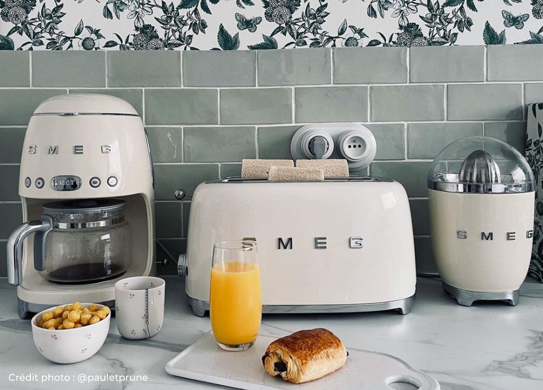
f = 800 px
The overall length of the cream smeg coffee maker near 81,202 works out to 0.34 m.
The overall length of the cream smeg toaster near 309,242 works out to 0.36 m.
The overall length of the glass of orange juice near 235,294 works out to 0.15 m.
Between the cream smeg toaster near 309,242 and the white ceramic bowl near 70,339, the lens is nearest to the white ceramic bowl.
